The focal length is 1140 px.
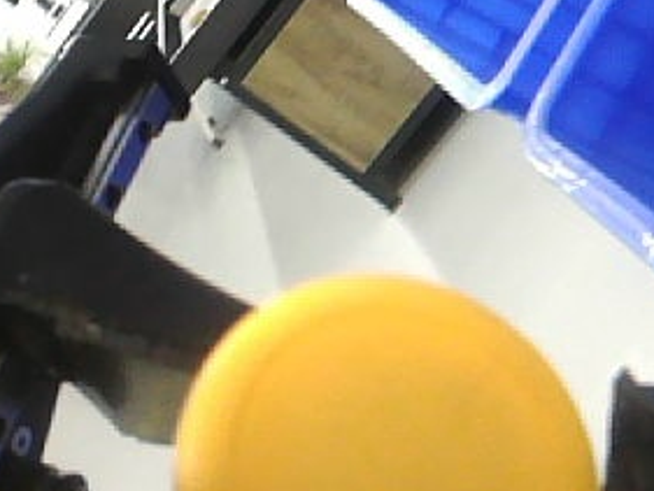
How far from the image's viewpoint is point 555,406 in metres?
0.10

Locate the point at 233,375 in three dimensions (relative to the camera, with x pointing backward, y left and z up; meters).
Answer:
(-0.101, 0.008, -0.011)

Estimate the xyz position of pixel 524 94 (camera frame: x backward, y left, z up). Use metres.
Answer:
(-0.572, -0.098, 0.075)

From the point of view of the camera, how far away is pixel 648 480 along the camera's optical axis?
0.349 feet

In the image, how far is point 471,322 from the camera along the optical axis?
10.6cm

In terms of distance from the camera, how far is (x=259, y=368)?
10.0 centimetres

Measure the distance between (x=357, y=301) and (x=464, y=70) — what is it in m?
0.53

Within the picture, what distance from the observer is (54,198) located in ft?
0.55

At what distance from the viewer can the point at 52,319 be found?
0.530 ft

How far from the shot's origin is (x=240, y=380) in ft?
0.33

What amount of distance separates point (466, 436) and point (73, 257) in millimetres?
81

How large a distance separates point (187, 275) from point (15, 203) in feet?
0.09

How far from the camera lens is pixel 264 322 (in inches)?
4.11

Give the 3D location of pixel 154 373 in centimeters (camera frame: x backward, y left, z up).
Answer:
(-16.4, 2.5, -1.8)

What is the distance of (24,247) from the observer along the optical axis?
0.535 ft
